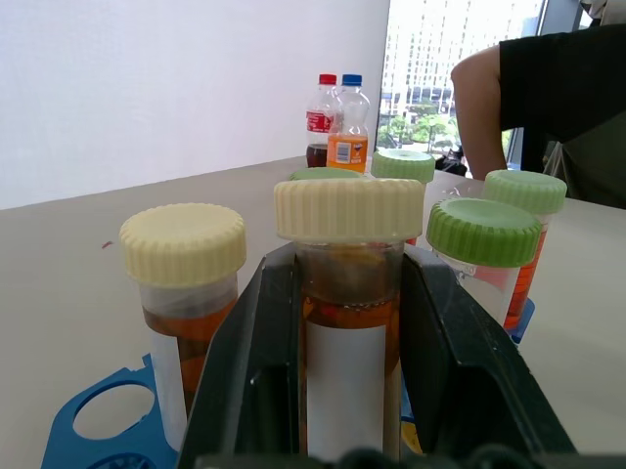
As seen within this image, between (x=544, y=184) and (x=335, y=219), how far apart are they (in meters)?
0.153

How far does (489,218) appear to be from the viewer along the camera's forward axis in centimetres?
13.0

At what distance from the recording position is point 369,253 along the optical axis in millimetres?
80

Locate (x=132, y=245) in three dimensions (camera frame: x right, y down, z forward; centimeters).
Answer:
(-4.9, 0.2, 10.4)

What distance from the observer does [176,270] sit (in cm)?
10.4

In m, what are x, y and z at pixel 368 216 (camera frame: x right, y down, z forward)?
(0.011, -0.004, 0.074)

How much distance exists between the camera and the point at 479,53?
2.500 ft

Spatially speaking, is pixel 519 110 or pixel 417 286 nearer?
pixel 417 286

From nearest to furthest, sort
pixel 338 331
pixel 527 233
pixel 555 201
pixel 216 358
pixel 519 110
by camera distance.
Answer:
pixel 216 358 < pixel 338 331 < pixel 527 233 < pixel 555 201 < pixel 519 110

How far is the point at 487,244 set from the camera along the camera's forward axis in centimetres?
12.2

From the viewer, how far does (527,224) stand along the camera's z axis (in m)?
0.126

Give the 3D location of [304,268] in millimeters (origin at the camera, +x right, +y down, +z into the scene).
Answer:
(-2, 7, 85)

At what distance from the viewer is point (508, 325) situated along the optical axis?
206 millimetres

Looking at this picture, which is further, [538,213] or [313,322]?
[538,213]

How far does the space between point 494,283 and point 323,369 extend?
75 mm

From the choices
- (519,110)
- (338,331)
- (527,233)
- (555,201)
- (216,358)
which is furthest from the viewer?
(519,110)

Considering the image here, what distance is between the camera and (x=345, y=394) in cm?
8.7

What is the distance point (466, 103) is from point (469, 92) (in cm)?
2.2

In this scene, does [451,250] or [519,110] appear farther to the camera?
[519,110]

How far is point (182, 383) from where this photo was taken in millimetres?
121

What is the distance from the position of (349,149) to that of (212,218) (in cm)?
50.6
